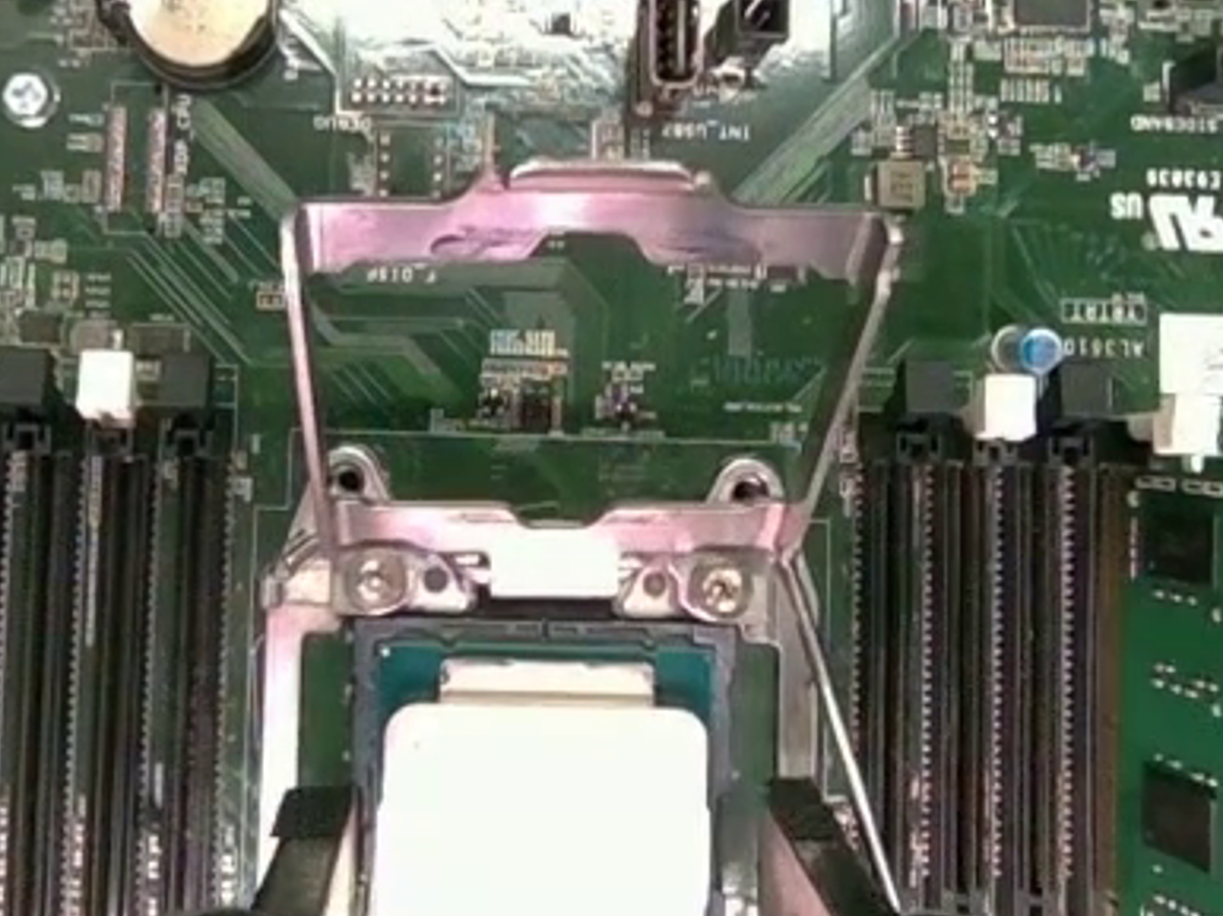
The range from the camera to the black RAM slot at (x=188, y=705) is 169 mm.
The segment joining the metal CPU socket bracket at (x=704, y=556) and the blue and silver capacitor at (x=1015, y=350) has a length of 53 mm.
